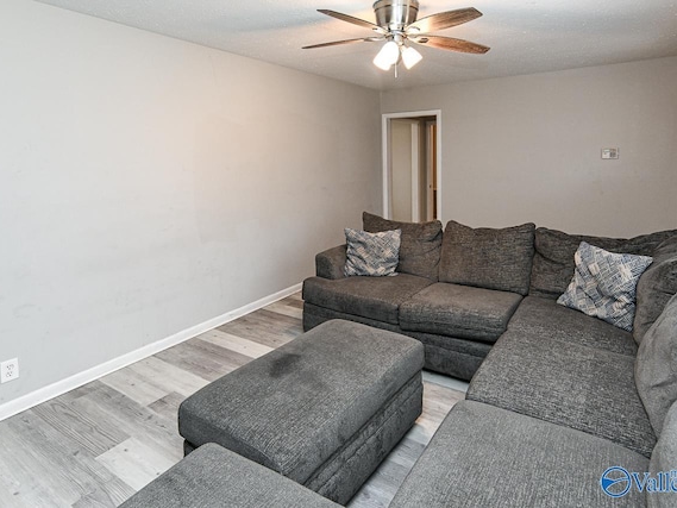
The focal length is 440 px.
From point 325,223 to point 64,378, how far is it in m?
3.08

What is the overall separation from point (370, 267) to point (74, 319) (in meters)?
2.19

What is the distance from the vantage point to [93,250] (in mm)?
2971

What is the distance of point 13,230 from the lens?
8.40ft

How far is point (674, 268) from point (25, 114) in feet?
11.6

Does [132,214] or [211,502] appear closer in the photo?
[211,502]

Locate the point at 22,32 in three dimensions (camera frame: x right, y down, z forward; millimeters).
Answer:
(-1808, -1264, 2521)

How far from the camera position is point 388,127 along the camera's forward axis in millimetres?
6161

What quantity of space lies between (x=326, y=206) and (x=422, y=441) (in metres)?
3.34

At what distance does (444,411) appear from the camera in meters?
2.58

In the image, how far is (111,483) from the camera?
2.05 metres

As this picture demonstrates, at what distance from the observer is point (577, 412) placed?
169 cm

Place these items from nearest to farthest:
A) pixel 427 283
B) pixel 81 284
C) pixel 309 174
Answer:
1. pixel 81 284
2. pixel 427 283
3. pixel 309 174

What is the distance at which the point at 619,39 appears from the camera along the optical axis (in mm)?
3580

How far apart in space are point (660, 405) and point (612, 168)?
3.95 meters

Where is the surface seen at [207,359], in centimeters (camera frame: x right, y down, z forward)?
(-97, 79, 329)

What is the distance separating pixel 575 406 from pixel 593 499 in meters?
0.54

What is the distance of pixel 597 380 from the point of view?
1.92m

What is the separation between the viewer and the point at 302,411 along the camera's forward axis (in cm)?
176

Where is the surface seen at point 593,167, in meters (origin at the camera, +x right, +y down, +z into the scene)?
(2.76, -0.94, 4.82)

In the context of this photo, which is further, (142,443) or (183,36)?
(183,36)

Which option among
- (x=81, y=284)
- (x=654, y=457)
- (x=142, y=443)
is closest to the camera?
(x=654, y=457)

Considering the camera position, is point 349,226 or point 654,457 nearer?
point 654,457
